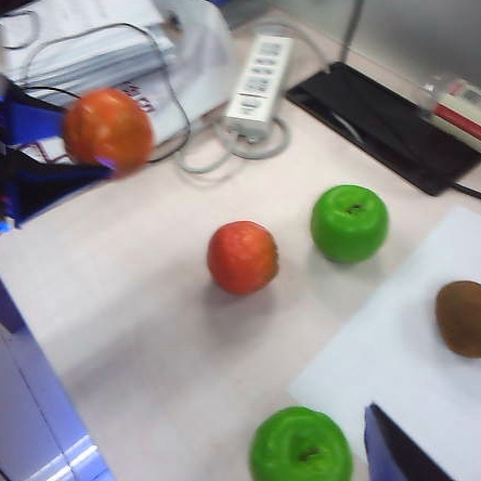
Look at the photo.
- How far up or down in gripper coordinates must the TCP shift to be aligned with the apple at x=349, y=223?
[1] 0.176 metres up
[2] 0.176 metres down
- 2
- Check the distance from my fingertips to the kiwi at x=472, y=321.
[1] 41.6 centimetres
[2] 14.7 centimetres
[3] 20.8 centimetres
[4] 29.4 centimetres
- 1
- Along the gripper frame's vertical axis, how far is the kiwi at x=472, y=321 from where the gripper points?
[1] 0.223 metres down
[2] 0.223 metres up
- 1
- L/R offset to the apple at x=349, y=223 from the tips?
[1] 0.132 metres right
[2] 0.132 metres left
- 1
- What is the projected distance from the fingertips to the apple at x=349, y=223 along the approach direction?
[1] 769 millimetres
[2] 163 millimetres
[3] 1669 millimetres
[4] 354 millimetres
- 4
